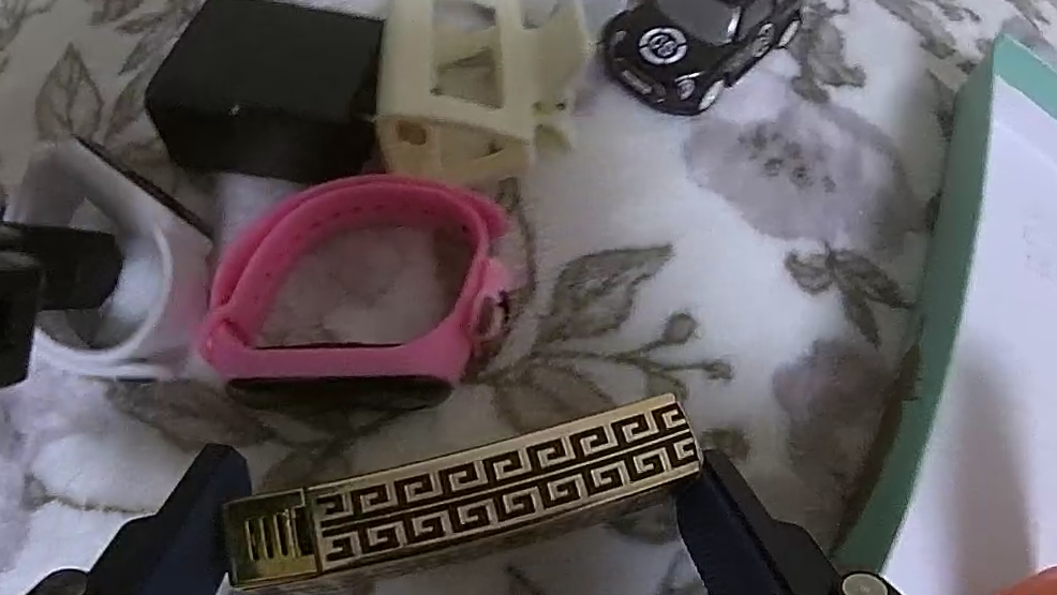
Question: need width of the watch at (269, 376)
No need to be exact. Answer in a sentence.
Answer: For the watch at (269, 376), the width is 61 mm.

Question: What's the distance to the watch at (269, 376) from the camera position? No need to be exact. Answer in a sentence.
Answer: Looking through the camera, the watch at (269, 376) is about 119 mm away.

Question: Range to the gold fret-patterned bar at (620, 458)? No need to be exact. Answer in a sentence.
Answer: In camera coordinates, the gold fret-patterned bar at (620, 458) has a depth of 101 mm.

